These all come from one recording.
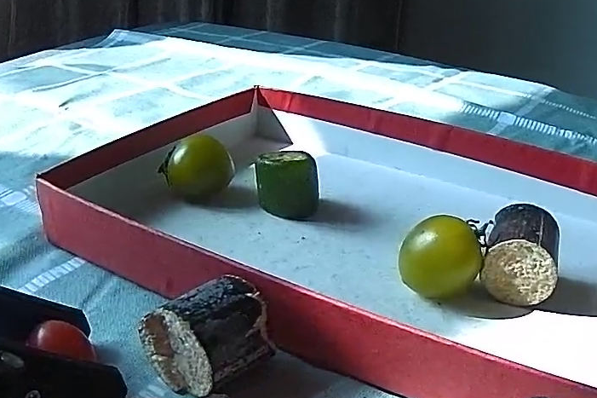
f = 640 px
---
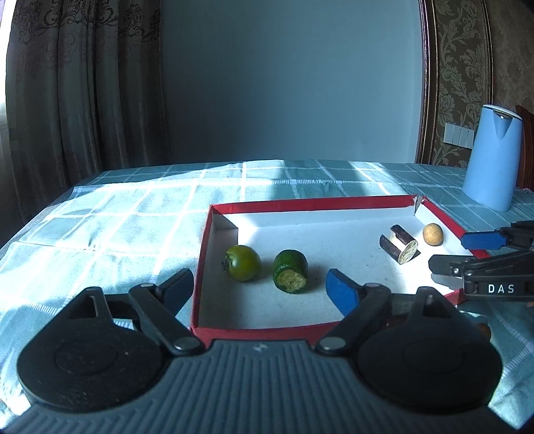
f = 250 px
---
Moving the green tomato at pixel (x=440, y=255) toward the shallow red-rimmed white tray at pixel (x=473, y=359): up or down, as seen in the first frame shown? down
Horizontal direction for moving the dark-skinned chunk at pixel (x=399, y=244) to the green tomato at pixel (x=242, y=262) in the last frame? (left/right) left
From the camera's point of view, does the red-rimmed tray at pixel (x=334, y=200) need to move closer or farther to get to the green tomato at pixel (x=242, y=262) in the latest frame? closer
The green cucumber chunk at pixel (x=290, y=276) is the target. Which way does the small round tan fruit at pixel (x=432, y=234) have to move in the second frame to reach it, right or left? left
